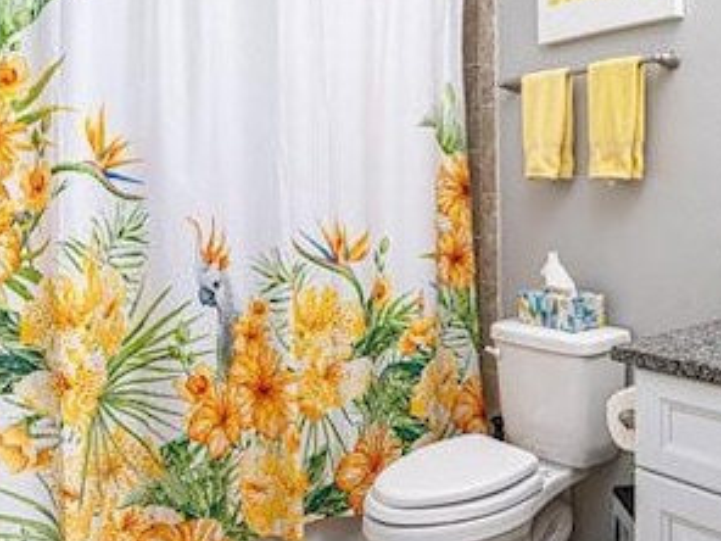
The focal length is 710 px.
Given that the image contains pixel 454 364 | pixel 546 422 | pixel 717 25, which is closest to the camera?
pixel 717 25

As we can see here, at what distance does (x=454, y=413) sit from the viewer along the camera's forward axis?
2.26 meters

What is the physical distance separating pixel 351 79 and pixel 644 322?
1.08 meters

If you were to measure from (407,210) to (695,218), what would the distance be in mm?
874

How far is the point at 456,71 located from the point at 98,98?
3.42ft

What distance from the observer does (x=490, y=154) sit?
2.28 meters

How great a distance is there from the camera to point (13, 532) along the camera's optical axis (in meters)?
1.76

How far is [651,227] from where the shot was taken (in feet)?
5.75

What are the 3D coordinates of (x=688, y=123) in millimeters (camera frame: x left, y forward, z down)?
(-819, 1627, -368)

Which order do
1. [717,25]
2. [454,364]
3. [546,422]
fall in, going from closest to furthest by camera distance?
[717,25], [546,422], [454,364]

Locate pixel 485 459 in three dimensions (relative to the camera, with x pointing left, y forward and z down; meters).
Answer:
(-0.31, 1.73, 0.46)

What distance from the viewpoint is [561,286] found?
1912 millimetres

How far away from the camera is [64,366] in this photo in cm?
173

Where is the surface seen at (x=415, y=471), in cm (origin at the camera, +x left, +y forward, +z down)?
(-14, 171, 47)

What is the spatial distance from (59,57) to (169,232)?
0.45 metres

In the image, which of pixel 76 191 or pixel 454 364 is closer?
pixel 76 191

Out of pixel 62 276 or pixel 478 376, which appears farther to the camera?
pixel 478 376

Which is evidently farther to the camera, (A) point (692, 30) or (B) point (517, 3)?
(B) point (517, 3)

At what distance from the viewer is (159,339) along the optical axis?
1.87 metres

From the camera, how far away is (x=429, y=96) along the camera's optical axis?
7.21ft

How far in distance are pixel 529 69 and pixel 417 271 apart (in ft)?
2.35

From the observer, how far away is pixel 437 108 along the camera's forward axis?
7.26 feet

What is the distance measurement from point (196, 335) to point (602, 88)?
1.21 m
